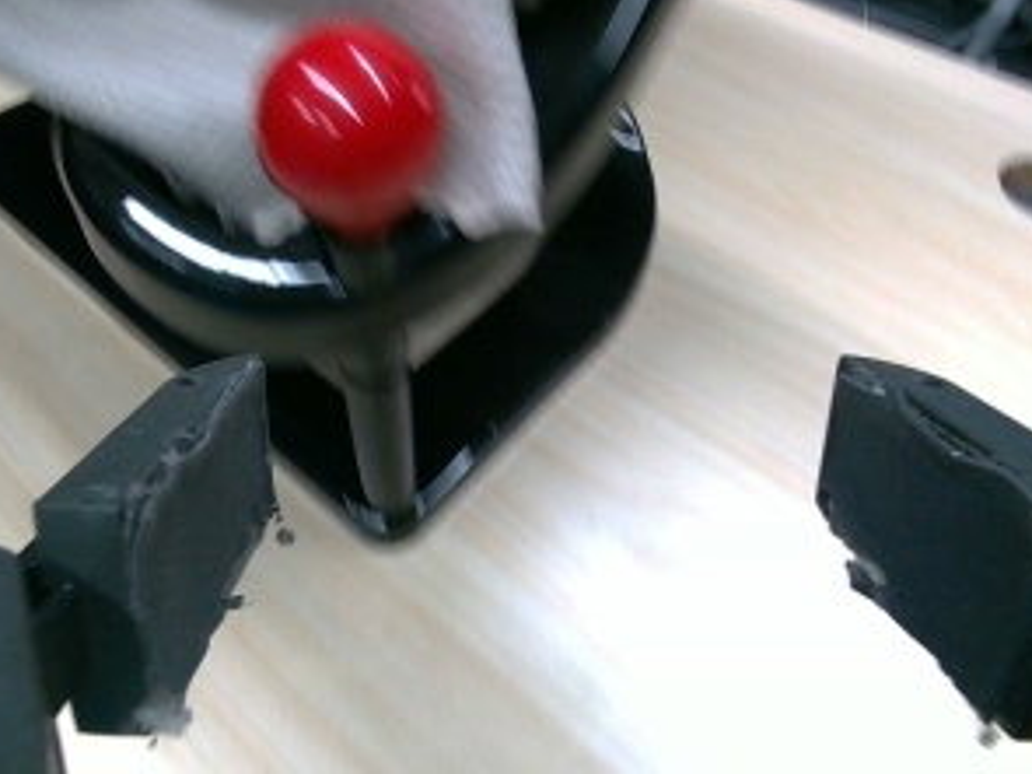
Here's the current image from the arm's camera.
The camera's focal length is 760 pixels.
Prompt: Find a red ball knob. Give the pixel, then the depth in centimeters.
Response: (351, 103), 11 cm

